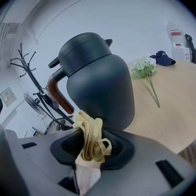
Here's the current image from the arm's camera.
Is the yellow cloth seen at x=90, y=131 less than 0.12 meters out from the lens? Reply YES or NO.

YES

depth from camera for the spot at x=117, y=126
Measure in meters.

0.12 meters

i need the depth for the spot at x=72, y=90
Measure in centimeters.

8 centimeters

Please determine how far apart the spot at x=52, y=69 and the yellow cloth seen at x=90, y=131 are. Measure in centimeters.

138 centimeters

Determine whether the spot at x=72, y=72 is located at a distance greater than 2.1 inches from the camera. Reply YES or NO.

YES

